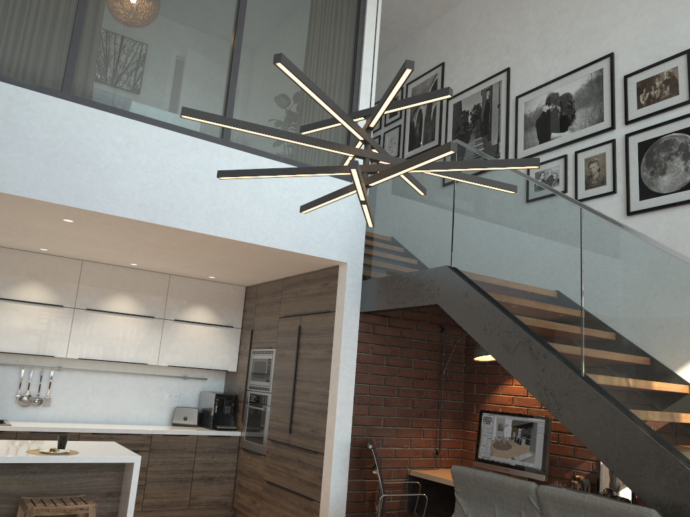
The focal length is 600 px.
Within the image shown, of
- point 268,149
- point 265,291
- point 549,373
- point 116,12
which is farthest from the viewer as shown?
point 265,291

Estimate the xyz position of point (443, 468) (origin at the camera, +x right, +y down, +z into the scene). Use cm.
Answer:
(87, 185, 525)

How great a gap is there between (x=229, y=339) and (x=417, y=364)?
90.0 inches

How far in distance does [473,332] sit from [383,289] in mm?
1079

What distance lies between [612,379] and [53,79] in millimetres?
3860

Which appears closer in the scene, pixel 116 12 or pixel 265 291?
pixel 116 12

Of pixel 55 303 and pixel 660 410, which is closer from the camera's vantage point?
pixel 660 410

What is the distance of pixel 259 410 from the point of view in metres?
6.43

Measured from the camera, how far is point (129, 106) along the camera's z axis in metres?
4.21

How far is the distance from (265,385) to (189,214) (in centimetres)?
225

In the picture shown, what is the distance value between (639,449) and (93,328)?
4.85 m

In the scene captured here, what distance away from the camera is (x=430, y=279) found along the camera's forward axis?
4285mm

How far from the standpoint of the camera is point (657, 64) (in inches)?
173

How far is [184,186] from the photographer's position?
4306 millimetres

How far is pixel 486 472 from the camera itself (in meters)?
3.37

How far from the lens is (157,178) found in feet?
13.8

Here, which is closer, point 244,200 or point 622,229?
point 622,229

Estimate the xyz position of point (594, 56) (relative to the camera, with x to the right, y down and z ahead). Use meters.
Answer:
(2.05, -1.65, 4.90)

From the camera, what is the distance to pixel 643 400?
2868 mm

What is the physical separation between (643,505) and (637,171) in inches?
90.9

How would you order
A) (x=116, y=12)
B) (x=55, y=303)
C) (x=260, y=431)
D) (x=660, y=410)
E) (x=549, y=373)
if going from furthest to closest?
(x=260, y=431), (x=55, y=303), (x=116, y=12), (x=549, y=373), (x=660, y=410)

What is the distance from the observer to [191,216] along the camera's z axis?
430 centimetres

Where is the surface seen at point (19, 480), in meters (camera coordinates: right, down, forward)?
(-2.02, 1.38, 3.70)
